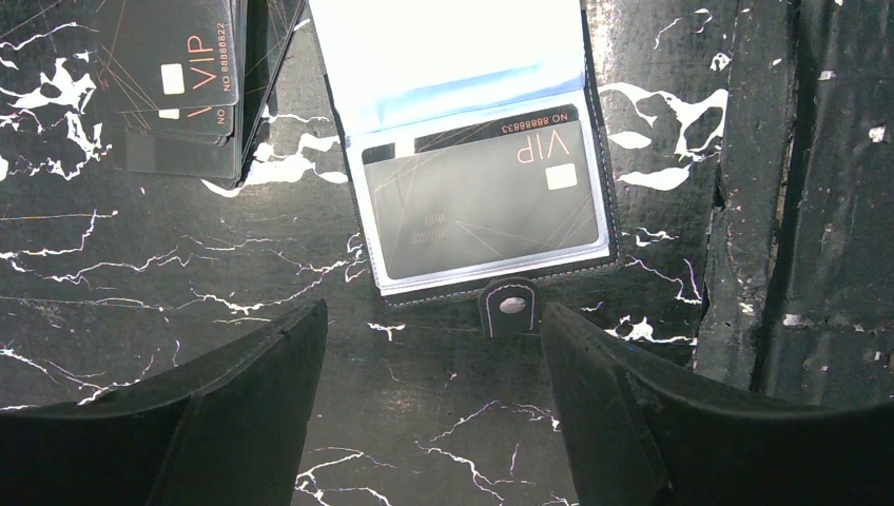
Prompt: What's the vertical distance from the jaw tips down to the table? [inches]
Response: 1.9

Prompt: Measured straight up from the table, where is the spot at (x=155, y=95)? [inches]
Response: 0.6

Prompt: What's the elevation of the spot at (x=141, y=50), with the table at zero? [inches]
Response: 0.6

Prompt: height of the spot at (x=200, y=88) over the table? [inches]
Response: 0.6

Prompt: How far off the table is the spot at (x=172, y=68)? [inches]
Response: 0.6

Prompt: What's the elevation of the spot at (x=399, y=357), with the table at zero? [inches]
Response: 0.0

